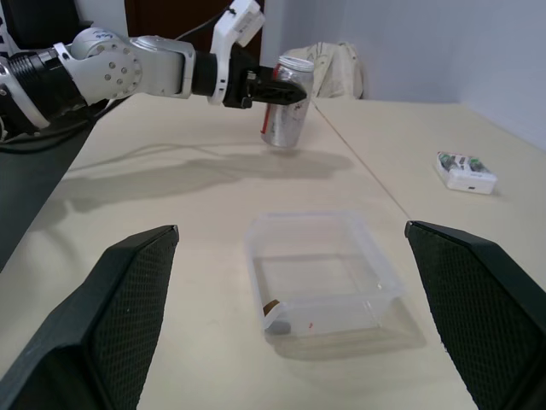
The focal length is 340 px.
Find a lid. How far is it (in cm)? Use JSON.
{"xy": [299, 64], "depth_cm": 42.1}
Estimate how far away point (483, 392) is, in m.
0.068
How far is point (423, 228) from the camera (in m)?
0.096
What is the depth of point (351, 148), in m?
0.538
